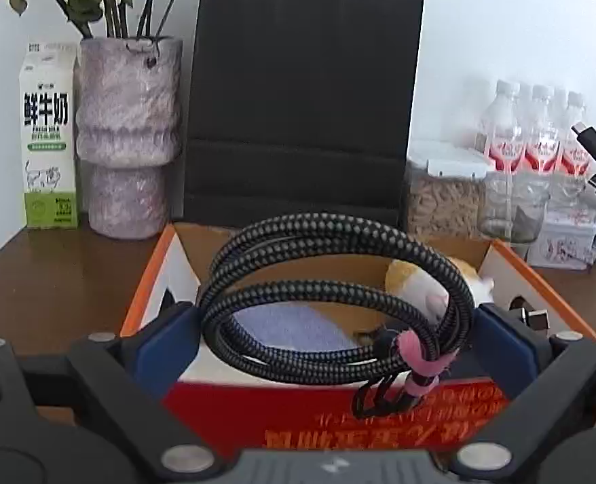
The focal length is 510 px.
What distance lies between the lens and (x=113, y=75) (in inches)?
20.27

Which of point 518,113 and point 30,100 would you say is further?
point 518,113

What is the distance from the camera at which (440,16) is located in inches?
24.39

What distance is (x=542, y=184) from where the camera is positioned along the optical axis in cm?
65.8

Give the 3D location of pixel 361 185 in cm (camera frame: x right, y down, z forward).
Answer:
(7.4, -6.5, 58.5)

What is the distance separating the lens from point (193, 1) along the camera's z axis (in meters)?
0.591

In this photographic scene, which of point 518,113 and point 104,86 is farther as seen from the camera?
point 518,113

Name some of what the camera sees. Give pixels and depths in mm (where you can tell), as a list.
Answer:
- yellow plush (413, 274)
- coiled black braided cable (334, 294)
- milk carton (49, 138): 566 mm
- purple cloth (288, 322): 421 mm
- orange-rimmed cardboard box (539, 287): 407 mm
- black paper bag (305, 98): 550 mm

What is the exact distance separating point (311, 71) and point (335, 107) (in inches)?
1.91

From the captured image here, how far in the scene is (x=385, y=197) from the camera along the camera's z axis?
0.589m

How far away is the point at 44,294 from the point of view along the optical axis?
464 millimetres

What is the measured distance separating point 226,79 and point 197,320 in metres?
0.450

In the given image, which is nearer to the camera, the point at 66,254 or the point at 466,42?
the point at 66,254

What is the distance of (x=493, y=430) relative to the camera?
0.067 metres

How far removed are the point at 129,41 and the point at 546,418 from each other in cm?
54.2

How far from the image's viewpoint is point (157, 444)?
0.066 meters

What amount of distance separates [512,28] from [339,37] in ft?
0.941

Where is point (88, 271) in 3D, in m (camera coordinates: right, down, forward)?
(-0.229, 0.036, 0.522)
